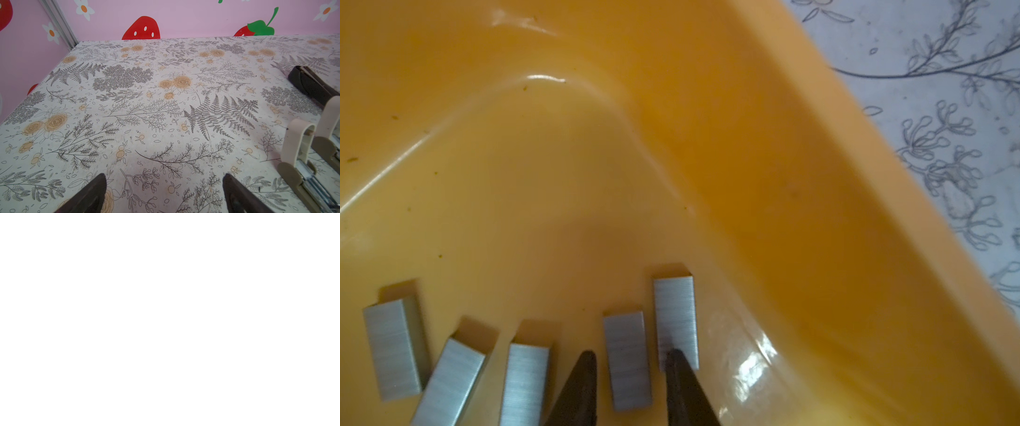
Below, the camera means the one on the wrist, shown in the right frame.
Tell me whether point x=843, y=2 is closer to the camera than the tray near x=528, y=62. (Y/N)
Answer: N.
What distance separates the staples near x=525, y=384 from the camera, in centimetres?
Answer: Around 9.2 centimetres.
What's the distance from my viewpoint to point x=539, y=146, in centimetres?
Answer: Around 9.5 centimetres.
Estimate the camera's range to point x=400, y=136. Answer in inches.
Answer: Around 3.3 inches.
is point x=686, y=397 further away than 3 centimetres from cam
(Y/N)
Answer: Y.
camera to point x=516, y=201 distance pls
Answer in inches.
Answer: Around 3.7 inches.
